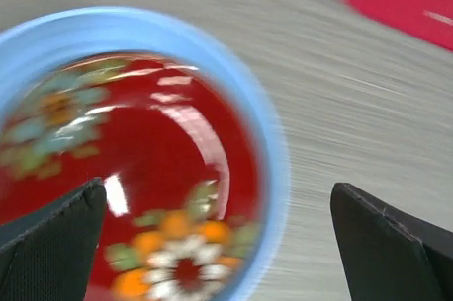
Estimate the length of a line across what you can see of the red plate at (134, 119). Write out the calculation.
Real size ≈ 15.7 cm
Opposite edges: (38, 84), (222, 287)
Apparent size = √((222 - 38)² + (287 - 84)²) = 274 px
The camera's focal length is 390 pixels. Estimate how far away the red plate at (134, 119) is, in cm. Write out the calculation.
Distance from the camera = focal length · real size / apparent size = 390 · 15.7 / 274 = 22.3 cm
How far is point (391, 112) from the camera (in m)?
0.325
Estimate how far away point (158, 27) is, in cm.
22.6
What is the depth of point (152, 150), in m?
0.231
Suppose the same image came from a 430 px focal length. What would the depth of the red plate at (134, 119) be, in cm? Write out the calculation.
Distance from the camera = focal length · real size / apparent size = 430 · 15.7 / 274 = 24.6 cm
